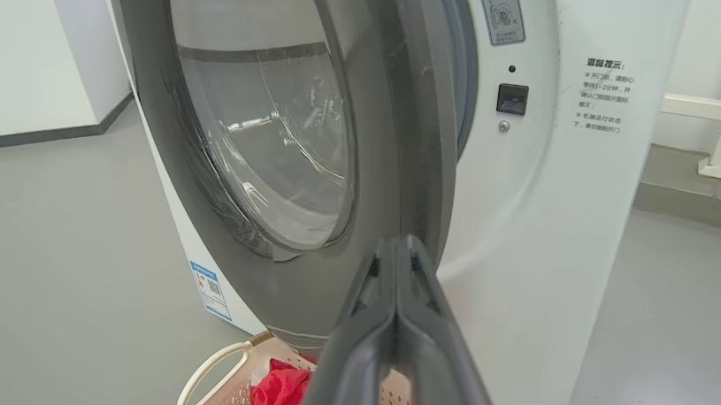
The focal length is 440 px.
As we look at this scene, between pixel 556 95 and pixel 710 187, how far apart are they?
84.0cm

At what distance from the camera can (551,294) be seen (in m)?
0.341

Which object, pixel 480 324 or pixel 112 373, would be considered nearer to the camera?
pixel 480 324

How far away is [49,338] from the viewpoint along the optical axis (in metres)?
0.737

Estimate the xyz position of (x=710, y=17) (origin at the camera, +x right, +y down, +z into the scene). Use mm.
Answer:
(708, -374, 811)

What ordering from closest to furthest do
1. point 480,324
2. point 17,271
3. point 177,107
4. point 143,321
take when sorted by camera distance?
point 480,324 → point 177,107 → point 143,321 → point 17,271

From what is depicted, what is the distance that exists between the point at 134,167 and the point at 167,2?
0.935 m

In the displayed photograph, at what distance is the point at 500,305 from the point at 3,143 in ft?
5.377

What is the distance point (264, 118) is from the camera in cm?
46.1

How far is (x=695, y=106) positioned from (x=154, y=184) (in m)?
1.273

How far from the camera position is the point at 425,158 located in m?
0.185

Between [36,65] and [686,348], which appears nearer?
[686,348]

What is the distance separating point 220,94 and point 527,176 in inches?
12.84

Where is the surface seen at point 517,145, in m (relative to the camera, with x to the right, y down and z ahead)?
(0.116, -0.042, 0.317)

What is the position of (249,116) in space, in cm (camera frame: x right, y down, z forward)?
(-11.9, -9.3, 46.6)

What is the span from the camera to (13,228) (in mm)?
1033

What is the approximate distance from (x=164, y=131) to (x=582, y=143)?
42.9 cm

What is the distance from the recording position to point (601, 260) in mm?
304

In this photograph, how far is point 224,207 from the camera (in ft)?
1.625

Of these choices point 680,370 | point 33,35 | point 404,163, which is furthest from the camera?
point 33,35

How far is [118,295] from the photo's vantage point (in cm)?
81.4

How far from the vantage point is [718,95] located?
86.2 cm

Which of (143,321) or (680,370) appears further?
(143,321)
